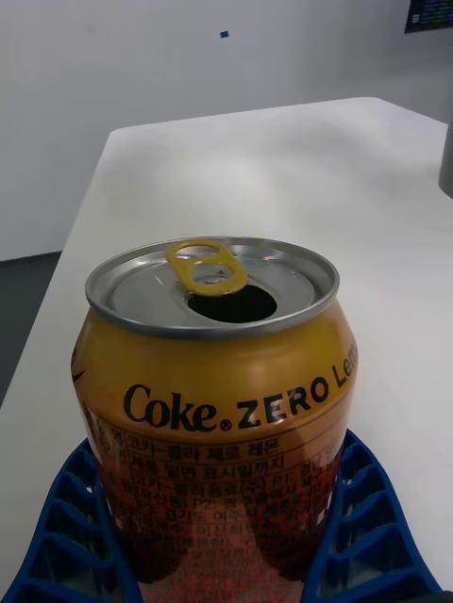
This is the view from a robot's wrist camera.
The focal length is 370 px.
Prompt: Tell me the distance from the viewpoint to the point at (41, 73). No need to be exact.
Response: 141 cm

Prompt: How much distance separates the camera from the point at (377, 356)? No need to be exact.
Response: 25 cm

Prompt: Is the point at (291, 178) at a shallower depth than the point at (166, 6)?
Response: Yes

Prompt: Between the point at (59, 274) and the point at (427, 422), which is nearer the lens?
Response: The point at (427, 422)

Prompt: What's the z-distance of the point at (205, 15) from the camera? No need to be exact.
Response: 134 cm

